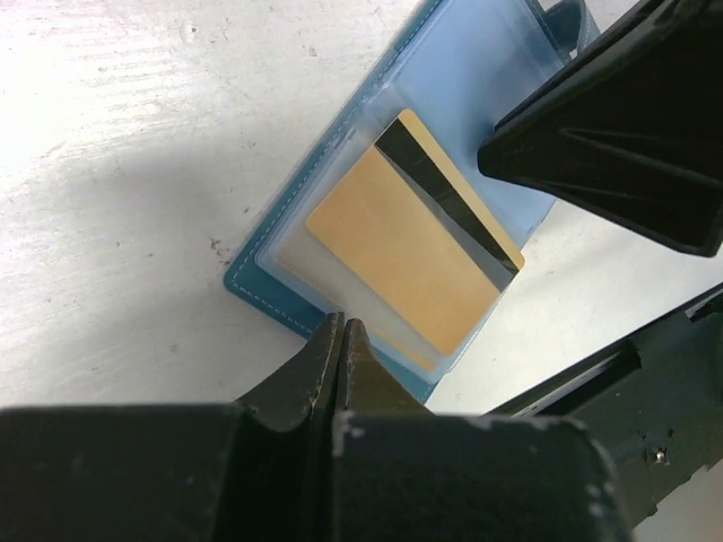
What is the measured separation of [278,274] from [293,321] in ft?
0.062

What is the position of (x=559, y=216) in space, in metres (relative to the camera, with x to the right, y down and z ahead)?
(0.096, -0.029, 0.213)

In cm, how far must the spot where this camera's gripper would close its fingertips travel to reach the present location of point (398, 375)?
4.4

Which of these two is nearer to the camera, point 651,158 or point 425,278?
point 651,158

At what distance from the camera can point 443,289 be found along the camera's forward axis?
17.7 centimetres

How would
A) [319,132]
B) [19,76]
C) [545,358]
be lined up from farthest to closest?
[545,358], [319,132], [19,76]

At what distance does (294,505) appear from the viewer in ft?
0.197

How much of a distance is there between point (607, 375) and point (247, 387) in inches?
8.82

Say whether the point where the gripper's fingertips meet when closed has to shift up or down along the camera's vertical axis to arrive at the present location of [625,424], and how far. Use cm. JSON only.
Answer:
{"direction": "down", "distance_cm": 7.8}

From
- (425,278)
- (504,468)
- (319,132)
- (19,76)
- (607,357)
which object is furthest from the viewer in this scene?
(607,357)

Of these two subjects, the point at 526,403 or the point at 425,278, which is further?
the point at 526,403

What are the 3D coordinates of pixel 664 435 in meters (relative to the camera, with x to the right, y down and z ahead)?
(0.213, 0.111, 0.306)

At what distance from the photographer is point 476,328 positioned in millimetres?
190

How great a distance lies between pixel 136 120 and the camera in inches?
5.00

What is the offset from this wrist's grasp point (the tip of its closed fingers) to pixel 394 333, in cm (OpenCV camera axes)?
(1.9, 0.5, 2.5)

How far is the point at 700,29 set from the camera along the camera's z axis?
10.0 cm

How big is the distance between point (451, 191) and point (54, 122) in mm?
129

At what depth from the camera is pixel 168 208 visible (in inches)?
5.36

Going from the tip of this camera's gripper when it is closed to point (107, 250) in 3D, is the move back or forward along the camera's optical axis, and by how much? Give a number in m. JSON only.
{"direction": "back", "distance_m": 0.018}

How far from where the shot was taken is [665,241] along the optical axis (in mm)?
131

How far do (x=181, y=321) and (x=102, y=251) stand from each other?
32mm

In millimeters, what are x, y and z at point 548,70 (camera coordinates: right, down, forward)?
(77, -84, 180)

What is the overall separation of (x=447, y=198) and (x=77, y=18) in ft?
0.417

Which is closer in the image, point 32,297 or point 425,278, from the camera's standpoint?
point 32,297

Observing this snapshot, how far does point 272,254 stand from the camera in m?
0.152

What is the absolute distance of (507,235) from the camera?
7.54 inches

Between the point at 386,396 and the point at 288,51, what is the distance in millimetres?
114
